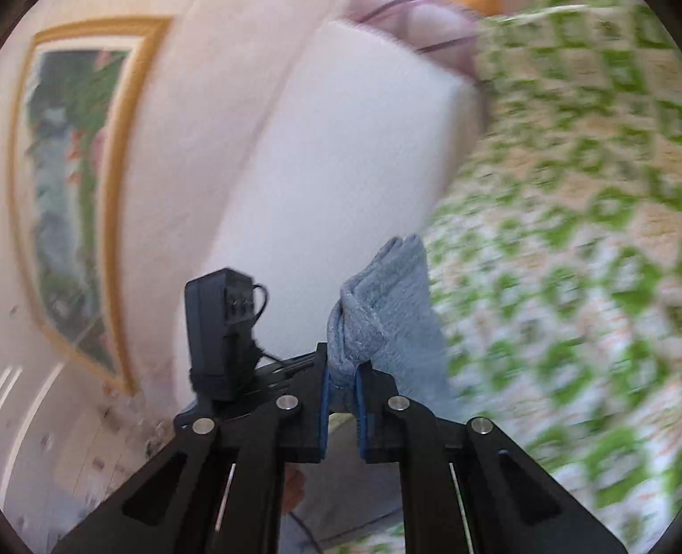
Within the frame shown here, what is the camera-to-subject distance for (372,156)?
542 millimetres

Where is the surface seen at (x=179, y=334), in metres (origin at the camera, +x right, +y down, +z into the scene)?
(-0.494, 0.176, 0.723)

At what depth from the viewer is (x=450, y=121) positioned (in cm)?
50.1

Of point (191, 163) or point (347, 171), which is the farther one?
point (191, 163)

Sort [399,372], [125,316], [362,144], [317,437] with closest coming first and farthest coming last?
[317,437] → [399,372] → [362,144] → [125,316]

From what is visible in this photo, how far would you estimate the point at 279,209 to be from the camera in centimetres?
59.0

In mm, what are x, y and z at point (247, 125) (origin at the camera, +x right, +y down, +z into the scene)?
(-255, -414, 637)

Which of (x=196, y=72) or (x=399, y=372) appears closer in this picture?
(x=399, y=372)

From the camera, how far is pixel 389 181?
55.0 cm

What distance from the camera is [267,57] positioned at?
21.80 inches

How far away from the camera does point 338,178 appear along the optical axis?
1.843 ft

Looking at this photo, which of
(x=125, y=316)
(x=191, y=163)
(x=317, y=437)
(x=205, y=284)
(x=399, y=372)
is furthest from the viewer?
(x=125, y=316)

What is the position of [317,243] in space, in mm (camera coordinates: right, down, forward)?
(-52, -74, 597)

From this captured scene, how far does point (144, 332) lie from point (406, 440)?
135.3 cm

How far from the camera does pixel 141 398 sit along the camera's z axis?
1348mm

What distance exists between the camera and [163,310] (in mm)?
936

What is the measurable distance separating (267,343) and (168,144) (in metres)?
0.680

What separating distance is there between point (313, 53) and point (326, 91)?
125 mm

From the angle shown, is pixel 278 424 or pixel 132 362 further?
pixel 132 362

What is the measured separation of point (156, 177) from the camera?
0.697 metres

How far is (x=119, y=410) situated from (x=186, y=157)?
2202 mm

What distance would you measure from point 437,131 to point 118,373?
1.980 metres

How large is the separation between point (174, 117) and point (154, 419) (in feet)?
6.512
